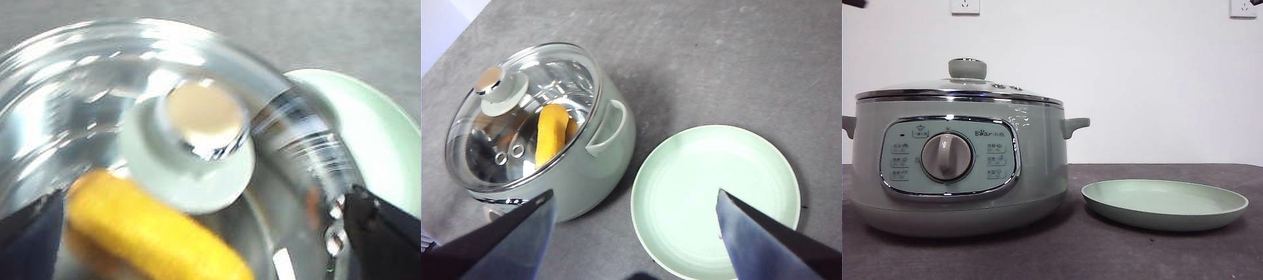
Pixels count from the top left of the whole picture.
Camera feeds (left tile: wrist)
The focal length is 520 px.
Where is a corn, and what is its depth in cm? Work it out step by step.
Position in the image: (163, 241)
Endpoints: (142, 275), (183, 214)
Size in pixels = sqrt((183 - 142)^2 + (275 - 214)^2) = 73 px
Actual size ≈ 3.6 cm
Depth = focal length * actual size / size in pixels = 520 * 3.6 / 73 = 25.6 cm
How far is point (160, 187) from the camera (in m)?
0.24
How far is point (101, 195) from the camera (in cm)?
24.1
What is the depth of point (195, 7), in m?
0.61
